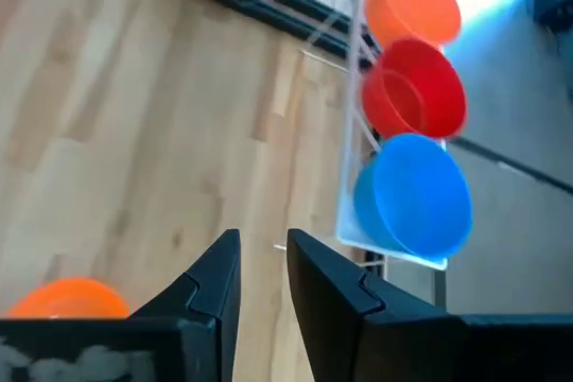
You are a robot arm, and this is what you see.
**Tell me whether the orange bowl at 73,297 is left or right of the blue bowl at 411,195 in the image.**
left

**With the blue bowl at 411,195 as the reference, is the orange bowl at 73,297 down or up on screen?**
down

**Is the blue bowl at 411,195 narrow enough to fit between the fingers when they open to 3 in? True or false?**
False.

